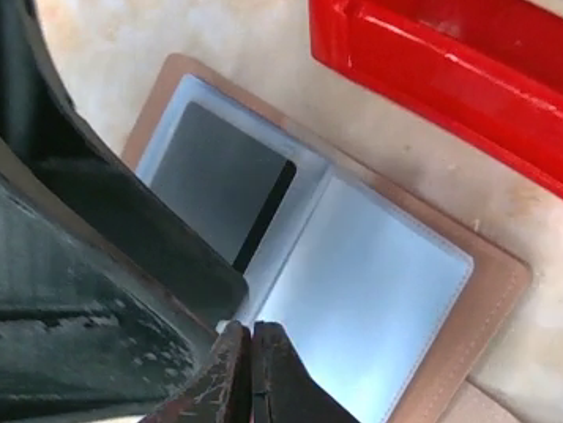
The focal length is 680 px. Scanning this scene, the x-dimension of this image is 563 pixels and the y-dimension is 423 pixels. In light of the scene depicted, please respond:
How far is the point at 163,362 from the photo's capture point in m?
0.153

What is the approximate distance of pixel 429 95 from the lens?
191 mm

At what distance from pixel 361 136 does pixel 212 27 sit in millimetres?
78

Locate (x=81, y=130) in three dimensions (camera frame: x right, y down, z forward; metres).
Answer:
(-0.059, -0.024, 0.201)

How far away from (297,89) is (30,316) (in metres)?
0.137

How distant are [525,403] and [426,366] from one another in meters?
0.031

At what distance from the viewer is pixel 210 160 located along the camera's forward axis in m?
0.251

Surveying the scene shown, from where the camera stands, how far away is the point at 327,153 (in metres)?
0.242

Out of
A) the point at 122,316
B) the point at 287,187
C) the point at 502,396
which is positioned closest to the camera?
the point at 122,316

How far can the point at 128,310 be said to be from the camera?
14.9 cm

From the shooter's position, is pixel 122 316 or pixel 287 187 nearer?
pixel 122 316

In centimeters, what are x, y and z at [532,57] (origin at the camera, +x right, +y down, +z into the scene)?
(7.6, -4.6, 20.9)

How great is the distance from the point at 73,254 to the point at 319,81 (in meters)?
0.129

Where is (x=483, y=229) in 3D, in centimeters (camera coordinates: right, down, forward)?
(6.3, 0.6, 21.5)

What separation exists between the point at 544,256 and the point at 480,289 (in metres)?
0.021

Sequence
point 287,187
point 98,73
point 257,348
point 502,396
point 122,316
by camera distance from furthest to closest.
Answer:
1. point 98,73
2. point 287,187
3. point 502,396
4. point 122,316
5. point 257,348

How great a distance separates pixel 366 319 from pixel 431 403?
3.3cm

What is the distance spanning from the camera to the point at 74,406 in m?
0.150

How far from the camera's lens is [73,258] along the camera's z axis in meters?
0.144

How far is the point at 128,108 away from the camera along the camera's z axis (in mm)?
286

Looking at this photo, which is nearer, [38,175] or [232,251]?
[38,175]

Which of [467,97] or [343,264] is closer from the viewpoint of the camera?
[467,97]

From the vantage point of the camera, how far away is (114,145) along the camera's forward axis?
0.288 meters
